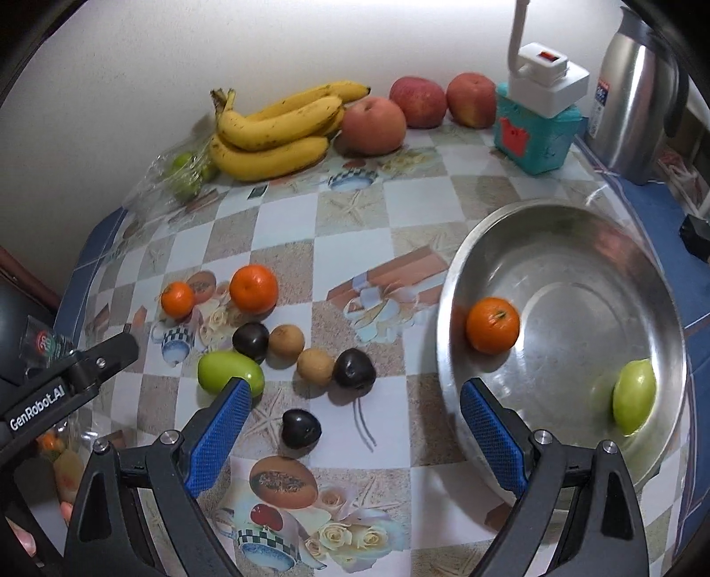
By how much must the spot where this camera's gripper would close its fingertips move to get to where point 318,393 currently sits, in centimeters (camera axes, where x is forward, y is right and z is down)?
(5.3, -2.6, 2.5)

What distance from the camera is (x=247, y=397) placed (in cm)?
11.0

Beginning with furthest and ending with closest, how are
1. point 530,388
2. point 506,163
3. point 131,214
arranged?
point 131,214 → point 506,163 → point 530,388

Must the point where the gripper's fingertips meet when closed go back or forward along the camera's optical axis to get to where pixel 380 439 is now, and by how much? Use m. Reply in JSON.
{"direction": "forward", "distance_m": 0.031}

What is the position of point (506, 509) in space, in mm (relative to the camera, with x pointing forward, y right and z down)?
(119, 99, 132)

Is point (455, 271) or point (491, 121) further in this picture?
point (491, 121)

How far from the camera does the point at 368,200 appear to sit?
24.4 cm

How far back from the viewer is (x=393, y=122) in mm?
235

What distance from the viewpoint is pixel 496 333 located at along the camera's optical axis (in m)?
0.145

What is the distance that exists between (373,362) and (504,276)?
4.63 inches

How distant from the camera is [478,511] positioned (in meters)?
0.123

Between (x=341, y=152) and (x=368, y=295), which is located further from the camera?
(x=341, y=152)

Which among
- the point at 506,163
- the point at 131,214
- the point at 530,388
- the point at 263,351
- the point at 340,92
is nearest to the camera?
the point at 530,388

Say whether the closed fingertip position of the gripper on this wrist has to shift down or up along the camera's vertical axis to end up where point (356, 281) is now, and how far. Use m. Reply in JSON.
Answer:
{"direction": "up", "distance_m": 0.055}

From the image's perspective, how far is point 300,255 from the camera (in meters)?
0.233

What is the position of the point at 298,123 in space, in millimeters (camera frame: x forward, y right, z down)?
(249, -61, -202)

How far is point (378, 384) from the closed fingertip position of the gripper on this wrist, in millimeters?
52

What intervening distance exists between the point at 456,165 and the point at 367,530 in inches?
13.03

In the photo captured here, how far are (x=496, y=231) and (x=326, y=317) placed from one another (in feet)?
0.467

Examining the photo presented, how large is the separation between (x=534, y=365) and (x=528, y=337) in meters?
0.020

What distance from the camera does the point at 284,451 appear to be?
0.168 metres

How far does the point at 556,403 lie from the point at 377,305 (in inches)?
5.94

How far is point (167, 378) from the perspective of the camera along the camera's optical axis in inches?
8.40

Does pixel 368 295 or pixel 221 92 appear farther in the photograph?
pixel 221 92

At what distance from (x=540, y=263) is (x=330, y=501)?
237 mm

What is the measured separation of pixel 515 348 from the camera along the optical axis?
16.4 cm

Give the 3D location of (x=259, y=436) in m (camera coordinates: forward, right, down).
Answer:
(0.175, -0.069, 0.097)
